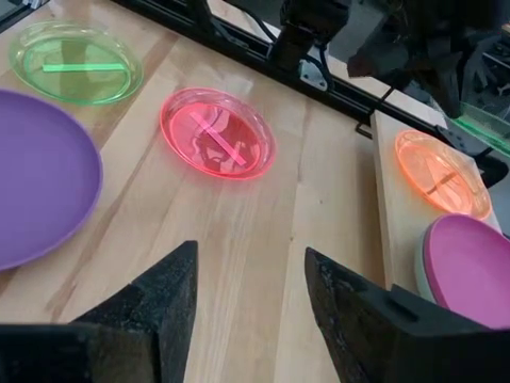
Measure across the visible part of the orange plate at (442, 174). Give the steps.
Real size ≈ 15.4 cm
Edge pixels: (395, 152), (491, 204)
Apparent size = √((491 - 395)² + (204 - 152)²) = 109 px
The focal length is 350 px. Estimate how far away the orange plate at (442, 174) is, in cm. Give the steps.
Depth = focal length × real size / apparent size = 350 × 15.4 / 109 = 49.4 cm
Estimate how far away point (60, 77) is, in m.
0.414
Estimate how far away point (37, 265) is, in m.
0.283
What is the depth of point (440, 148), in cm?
51.0
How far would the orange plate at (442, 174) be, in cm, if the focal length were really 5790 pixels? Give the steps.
Depth = focal length × real size / apparent size = 5790 × 15.4 / 109 = 818.0 cm
